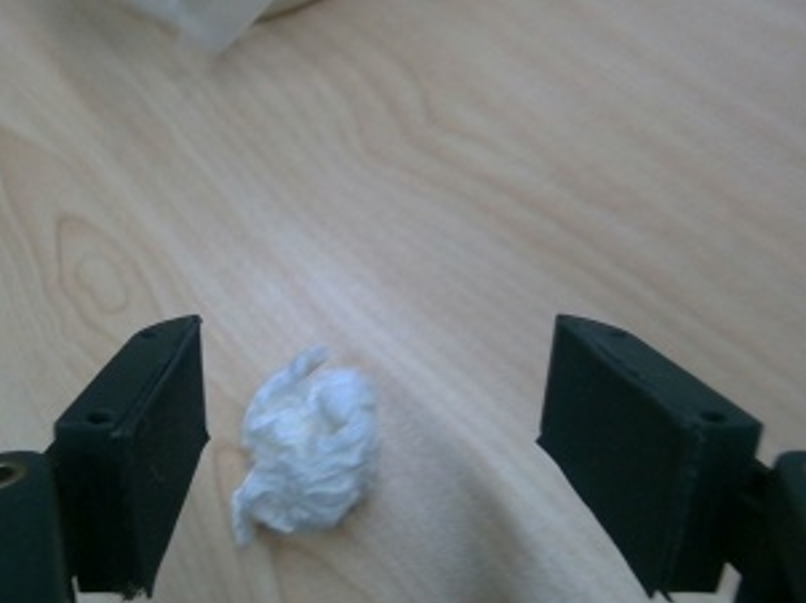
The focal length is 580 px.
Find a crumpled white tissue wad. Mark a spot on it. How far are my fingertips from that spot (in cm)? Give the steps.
Where the fingertips would meet: at (372, 361), depth ≈ 11.2 cm
Crumpled white tissue wad: at (308, 446), depth ≈ 13.6 cm
Ahead = object depth - fingertip depth = 13.6 - 11.2 = 2.4 cm
Right of the fingertips ≈ -1.3 cm
Down from the fingertips ≈ 2.2 cm
Distance = √(ahead² + right² + down²) = √(2.4² + (-1.3)² + 2.2²) = 3.5 cm
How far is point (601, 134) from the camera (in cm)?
18.8
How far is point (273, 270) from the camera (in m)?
0.173
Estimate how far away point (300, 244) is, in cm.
17.7
